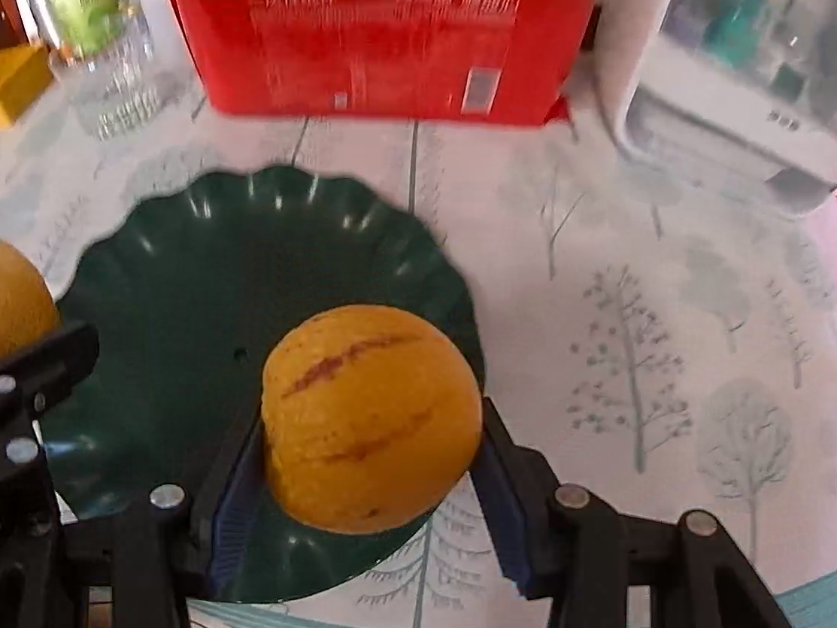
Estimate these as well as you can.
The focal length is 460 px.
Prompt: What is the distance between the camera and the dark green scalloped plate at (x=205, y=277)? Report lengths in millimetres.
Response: about 256 mm

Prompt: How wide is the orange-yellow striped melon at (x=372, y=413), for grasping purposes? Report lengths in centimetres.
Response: about 4.9 cm

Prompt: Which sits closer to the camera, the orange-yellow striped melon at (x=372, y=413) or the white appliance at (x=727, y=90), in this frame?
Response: the orange-yellow striped melon

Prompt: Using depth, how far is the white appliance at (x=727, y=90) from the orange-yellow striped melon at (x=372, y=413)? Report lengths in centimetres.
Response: about 31.2 cm

